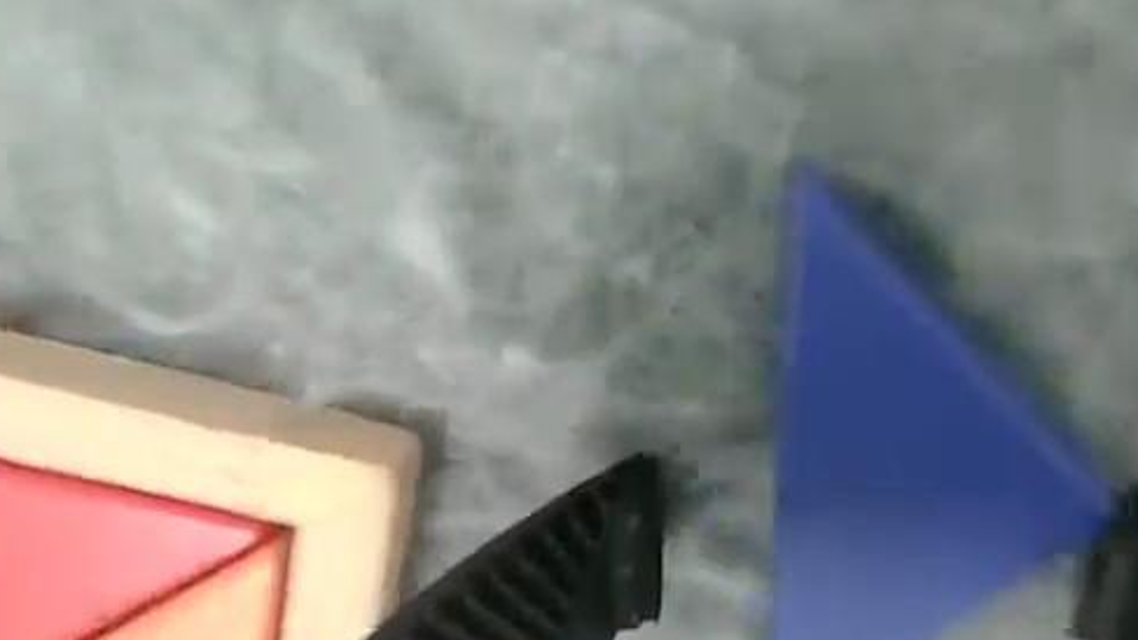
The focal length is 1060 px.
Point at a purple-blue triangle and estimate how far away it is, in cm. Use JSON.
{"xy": [928, 491], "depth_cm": 11.2}
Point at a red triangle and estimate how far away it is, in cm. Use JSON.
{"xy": [71, 552], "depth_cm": 11.6}
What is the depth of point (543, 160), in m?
0.11
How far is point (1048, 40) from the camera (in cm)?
10.2
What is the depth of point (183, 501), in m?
0.12
